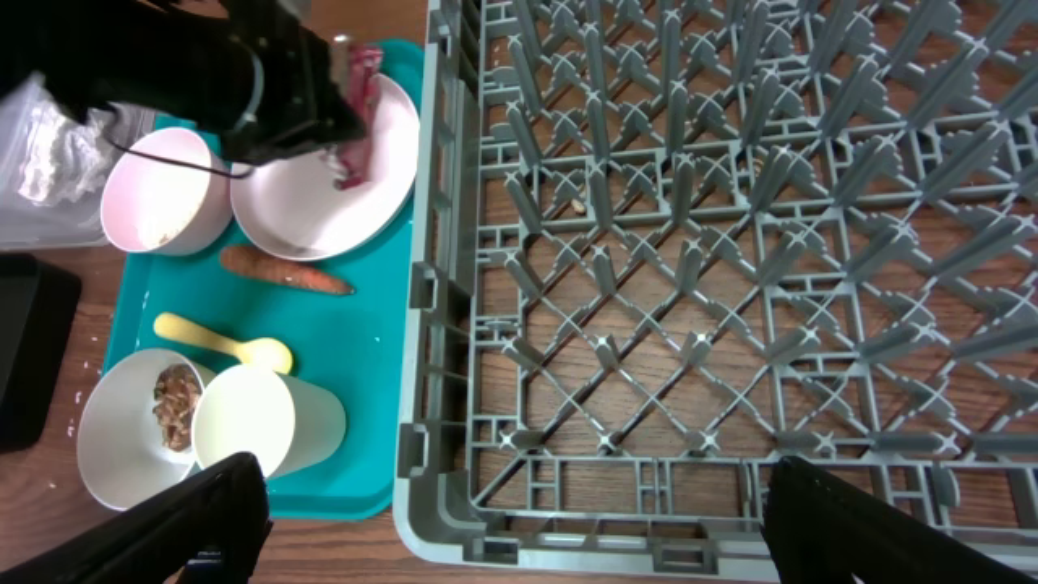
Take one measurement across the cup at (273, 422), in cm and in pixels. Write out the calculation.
True size ≈ 9.9 cm
Opposite edges: (197, 411), (344, 434)
Size in the image = √((344 - 197)² + (434 - 411)²) = 149 px
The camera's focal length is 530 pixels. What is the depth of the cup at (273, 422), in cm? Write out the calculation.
Distance = focal length × true size / size in the image = 530 × 9.9 / 149 = 35.2 cm
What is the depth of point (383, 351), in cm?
41.6
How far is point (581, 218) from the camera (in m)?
0.40
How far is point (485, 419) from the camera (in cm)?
36.9
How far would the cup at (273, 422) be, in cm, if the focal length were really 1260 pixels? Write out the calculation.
Distance = focal length × true size / size in the image = 1260 × 9.9 / 149 = 83.7 cm
